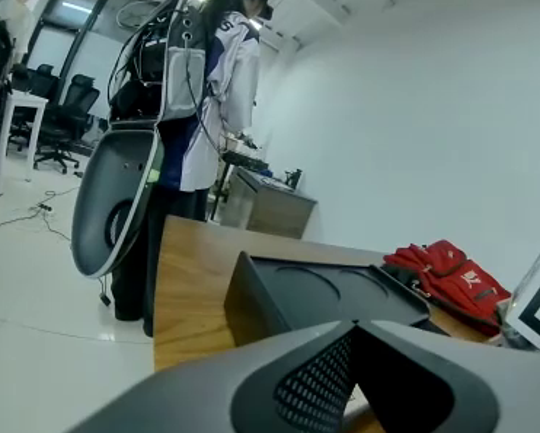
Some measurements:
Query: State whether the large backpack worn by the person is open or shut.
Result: The backpack is hanging open.
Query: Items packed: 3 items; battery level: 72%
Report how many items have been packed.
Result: 3 items have been packed.
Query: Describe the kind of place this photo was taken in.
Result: It is an indoor office-like room with white walls and a pale, shiny floor.
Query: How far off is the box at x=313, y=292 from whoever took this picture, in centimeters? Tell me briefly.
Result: About 23.8 cm from the camera.
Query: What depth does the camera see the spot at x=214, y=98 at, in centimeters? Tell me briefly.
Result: About 72.6 cm from the camera.
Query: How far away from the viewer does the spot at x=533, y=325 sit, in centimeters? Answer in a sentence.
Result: It's roughly 6.5 cm from the lens.
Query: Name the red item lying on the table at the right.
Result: A red bag
